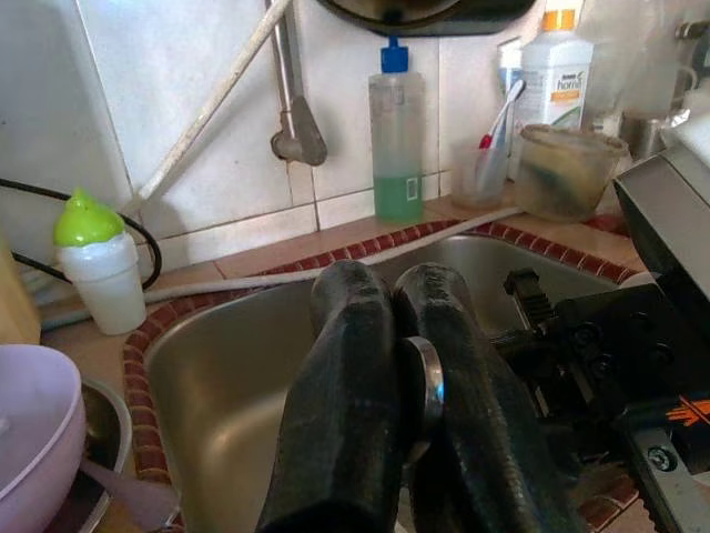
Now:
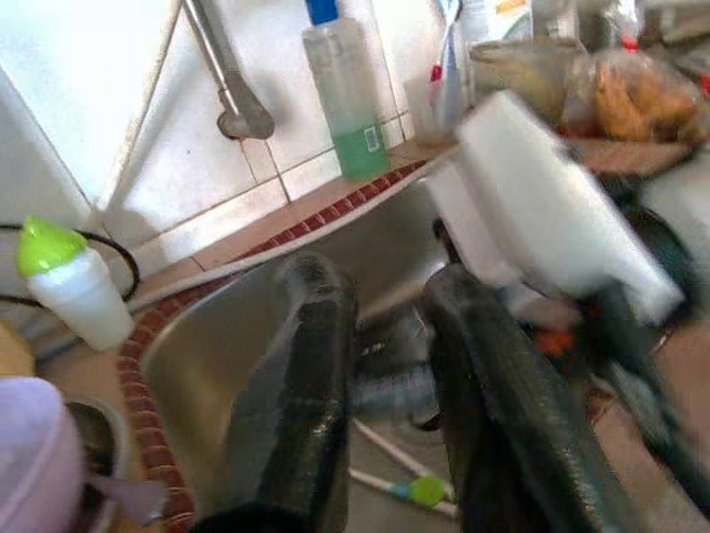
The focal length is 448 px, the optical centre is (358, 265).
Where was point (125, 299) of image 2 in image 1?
[144, 289]
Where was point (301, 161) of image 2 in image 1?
[339, 194]
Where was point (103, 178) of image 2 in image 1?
[152, 168]
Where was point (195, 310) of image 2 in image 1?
[209, 315]
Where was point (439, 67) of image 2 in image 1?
[490, 137]
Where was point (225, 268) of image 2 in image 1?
[246, 280]
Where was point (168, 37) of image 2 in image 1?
[252, 53]
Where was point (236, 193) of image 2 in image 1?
[271, 211]
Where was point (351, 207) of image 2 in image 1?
[378, 248]
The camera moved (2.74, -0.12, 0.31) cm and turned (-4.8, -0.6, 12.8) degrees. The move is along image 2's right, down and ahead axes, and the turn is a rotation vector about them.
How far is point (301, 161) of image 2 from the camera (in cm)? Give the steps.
Match in image 1: (339, 194)
Lens distortion: small
Without the rotation = (339, 194) rotated by (4.8, 0.6, -12.8) degrees = (324, 161)
Shift in x = 324 - 301 = 23 px
Pixels from centre = 324 - 358 = -34 px
Depth = (focal length * move right - pixels from centre * move ahead) / shift = (448 * 2.74 - (-34) * 0.31) / 23 = (1227.52 - (-10.54)) / 23 = 1238.06 / 23 = 53.8 cm
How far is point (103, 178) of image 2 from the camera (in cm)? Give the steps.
Match in image 1: (152, 168)
Lens distortion: small
Without the rotation = (152, 168) rotated by (4.8, 0.6, -12.8) degrees = (133, 177)
Shift in x = 133 - 103 = 30 px
Pixels from centre = 133 - 358 = -225 px
Depth = (focal length * move right - pixels from centre * move ahead) / shift = (448 * 2.74 - (-225) * 0.31) / 30 = (1227.52 - (-69.75)) / 30 = 1297.27 / 30 = 43.2 cm
